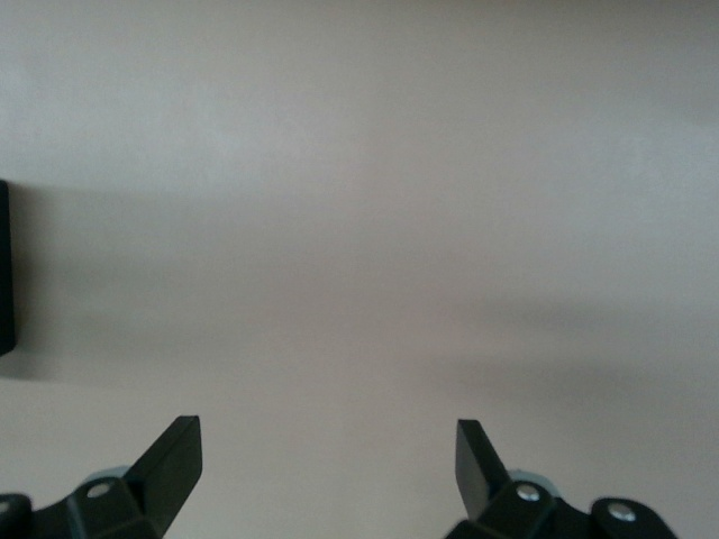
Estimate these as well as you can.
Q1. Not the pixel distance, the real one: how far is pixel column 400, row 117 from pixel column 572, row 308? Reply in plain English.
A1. Measured point to point, pixel column 400, row 117 and pixel column 572, row 308 are 29.4 centimeters apart.

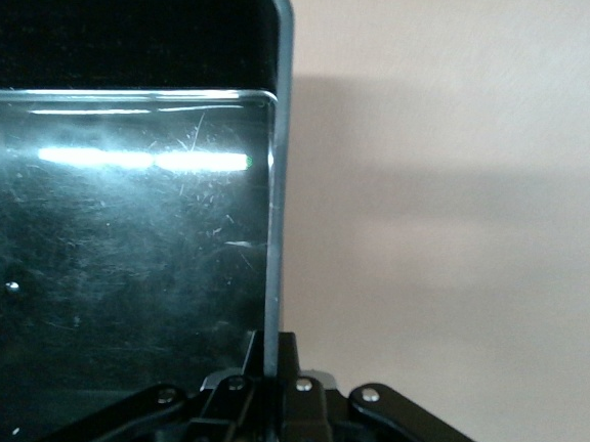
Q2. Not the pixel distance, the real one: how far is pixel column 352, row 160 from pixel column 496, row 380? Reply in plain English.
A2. Measured point to point, pixel column 352, row 160 and pixel column 496, row 380 are 17.9 centimeters apart.

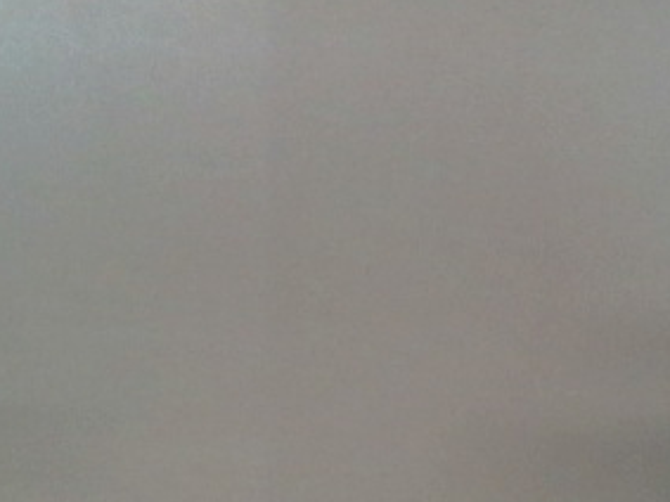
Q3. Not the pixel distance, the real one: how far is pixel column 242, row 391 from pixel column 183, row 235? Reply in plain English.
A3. Measured point to point, pixel column 242, row 391 and pixel column 183, row 235 are 10.2 centimeters apart.

